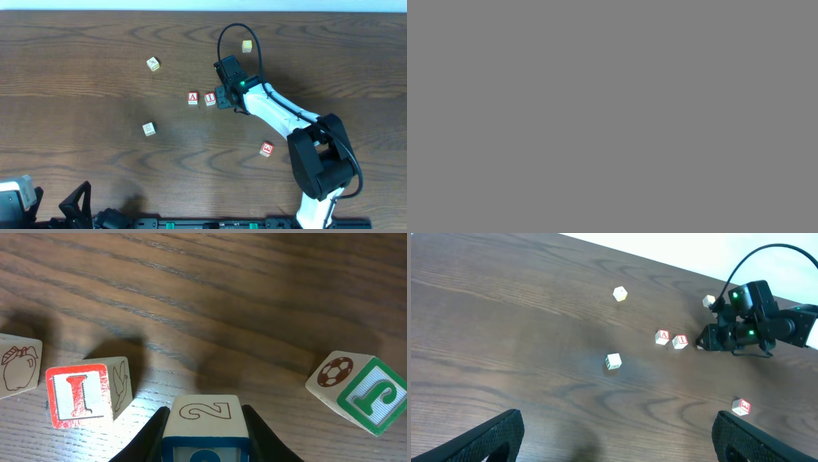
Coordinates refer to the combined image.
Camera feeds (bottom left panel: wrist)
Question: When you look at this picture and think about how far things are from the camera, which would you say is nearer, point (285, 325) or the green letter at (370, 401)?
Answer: The green letter at (370, 401) is nearer.

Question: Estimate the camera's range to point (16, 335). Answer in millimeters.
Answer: Close to 125 mm.

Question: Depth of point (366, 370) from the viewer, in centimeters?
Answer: Around 9.9 cm.

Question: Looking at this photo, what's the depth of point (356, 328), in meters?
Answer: Looks like 0.128 m.

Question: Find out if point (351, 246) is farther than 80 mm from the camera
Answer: Yes.

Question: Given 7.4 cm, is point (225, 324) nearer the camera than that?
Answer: No.

